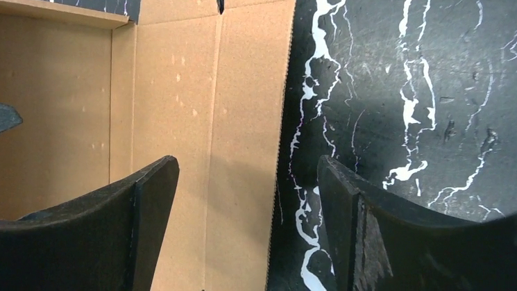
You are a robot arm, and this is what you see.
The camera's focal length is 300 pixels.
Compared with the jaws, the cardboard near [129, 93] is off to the left.
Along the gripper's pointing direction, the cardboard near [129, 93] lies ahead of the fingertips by 10.3 cm.
